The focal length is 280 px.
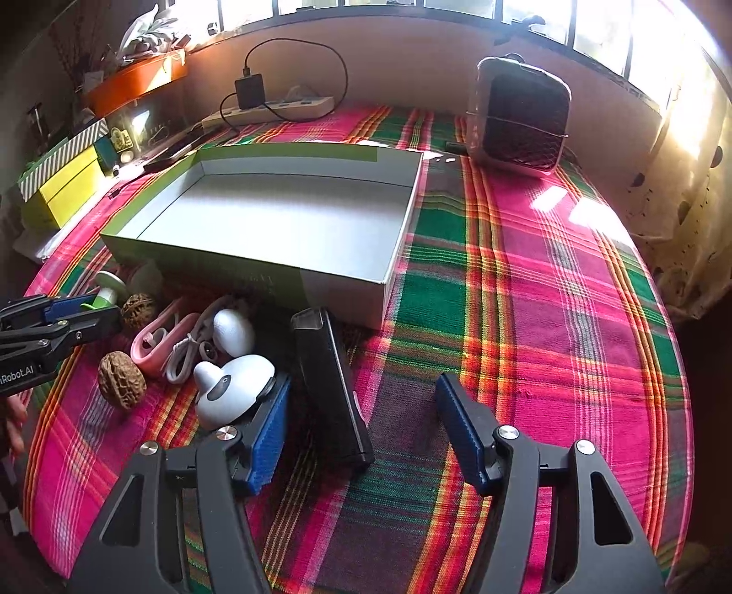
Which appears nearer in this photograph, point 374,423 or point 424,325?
point 374,423

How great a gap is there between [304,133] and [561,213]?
1.080 ft

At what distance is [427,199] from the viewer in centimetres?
21.7

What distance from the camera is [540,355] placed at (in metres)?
0.13

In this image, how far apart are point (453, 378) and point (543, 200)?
23.9cm

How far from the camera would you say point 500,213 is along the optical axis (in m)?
0.21

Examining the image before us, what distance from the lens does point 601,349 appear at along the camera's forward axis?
0.428 ft

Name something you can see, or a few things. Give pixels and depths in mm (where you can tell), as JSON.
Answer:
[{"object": "small fan", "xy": [522, 119], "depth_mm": 204}, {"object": "white cable", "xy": [183, 357]}, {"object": "black flat bar", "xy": [330, 389], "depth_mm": 98}, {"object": "open green box", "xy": [252, 274], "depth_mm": 132}]

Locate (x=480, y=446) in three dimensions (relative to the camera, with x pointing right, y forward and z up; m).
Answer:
(0.034, 0.070, -0.041)

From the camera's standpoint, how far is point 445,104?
1.327 ft

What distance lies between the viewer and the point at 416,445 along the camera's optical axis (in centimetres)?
10.8

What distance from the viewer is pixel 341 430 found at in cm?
9.1

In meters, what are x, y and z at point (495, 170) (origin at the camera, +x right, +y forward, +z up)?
(0.147, 0.264, 0.152)

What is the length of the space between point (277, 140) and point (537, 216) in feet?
1.04

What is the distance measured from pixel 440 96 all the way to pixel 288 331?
1.647 ft

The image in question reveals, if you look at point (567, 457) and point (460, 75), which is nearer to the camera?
point (567, 457)

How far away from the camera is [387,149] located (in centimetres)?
20.0

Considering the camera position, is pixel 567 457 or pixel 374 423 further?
pixel 374 423
